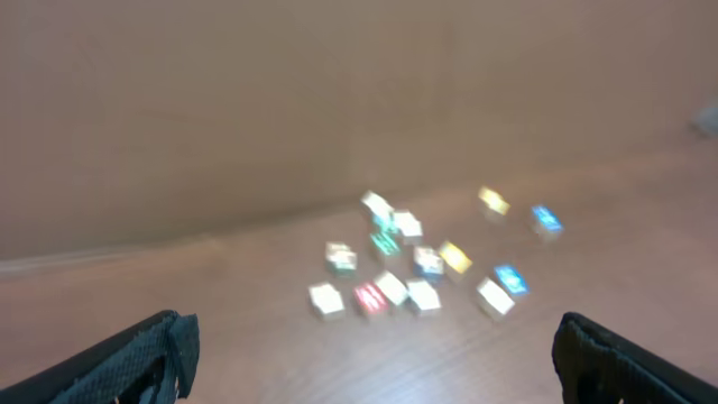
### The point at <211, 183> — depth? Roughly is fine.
roughly 53 cm

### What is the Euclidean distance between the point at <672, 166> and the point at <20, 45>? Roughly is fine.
roughly 107 cm

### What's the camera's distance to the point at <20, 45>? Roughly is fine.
roughly 34 cm

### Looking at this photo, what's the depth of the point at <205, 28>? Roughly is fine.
roughly 37 cm

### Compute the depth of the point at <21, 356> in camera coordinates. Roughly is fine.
roughly 48 cm

